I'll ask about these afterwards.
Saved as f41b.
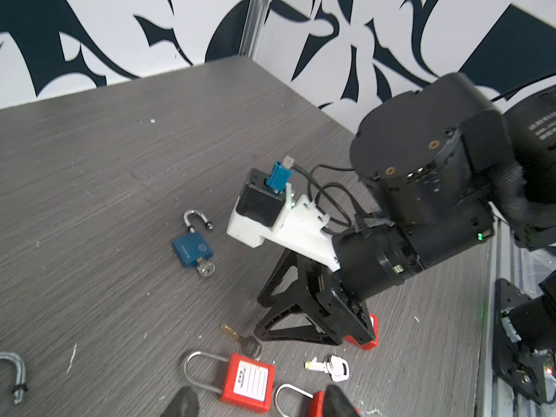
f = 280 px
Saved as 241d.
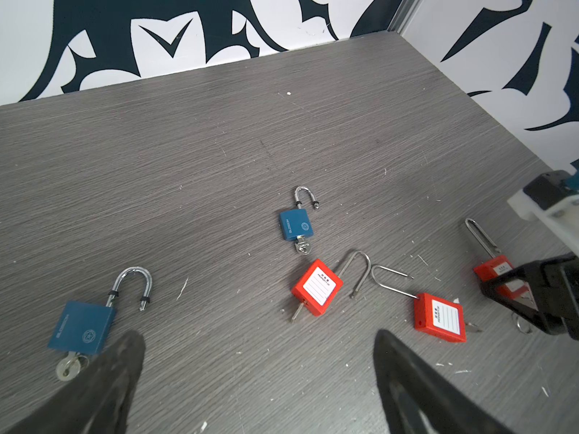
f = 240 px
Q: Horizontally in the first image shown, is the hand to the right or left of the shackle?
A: right
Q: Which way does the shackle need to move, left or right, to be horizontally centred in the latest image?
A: right
